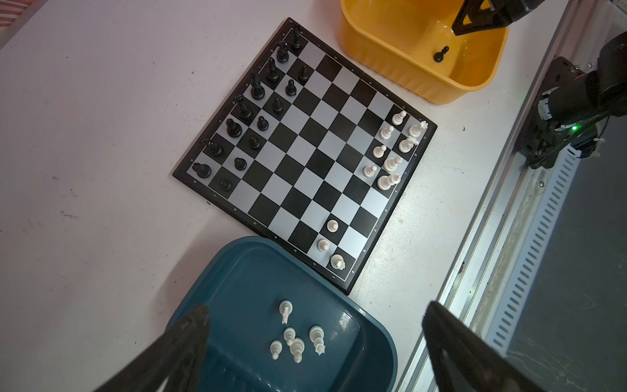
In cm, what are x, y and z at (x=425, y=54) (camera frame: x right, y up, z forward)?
(18.9, 22.1, 37.5)

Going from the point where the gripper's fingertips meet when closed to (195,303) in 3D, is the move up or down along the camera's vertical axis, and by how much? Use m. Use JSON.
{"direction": "down", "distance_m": 0.071}

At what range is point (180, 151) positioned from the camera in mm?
314

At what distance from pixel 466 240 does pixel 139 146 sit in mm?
510

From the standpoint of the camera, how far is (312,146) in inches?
12.60

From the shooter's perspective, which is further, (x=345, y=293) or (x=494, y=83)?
(x=494, y=83)

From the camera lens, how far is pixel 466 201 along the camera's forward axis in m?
0.359

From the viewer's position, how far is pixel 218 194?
298mm

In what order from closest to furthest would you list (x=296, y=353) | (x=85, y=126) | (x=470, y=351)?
(x=470, y=351), (x=296, y=353), (x=85, y=126)

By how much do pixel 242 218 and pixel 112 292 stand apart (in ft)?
0.614

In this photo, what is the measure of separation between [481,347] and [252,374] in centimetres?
31.3

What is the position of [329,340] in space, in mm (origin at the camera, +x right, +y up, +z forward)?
(21, -193, 304)

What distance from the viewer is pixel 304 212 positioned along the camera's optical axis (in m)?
0.308

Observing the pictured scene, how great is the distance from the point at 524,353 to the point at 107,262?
614 mm

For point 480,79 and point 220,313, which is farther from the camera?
point 480,79

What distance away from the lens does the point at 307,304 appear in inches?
12.04

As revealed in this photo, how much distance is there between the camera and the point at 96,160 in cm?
30.0

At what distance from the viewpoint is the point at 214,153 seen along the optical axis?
0.981 feet

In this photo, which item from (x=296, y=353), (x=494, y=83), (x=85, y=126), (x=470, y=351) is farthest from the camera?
(x=494, y=83)

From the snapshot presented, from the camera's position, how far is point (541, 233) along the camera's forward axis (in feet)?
1.183

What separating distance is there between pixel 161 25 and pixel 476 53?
0.503 m

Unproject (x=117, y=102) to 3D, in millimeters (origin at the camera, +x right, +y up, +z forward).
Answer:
(-281, 120, 312)

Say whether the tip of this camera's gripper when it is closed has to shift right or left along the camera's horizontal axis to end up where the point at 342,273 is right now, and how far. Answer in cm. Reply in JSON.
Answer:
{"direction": "right", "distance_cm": 3.9}

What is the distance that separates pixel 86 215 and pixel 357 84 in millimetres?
417

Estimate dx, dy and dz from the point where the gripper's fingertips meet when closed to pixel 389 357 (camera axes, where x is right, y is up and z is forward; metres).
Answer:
(0.089, -0.130, 0.163)

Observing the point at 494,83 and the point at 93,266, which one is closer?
the point at 93,266

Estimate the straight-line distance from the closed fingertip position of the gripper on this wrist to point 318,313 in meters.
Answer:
0.238
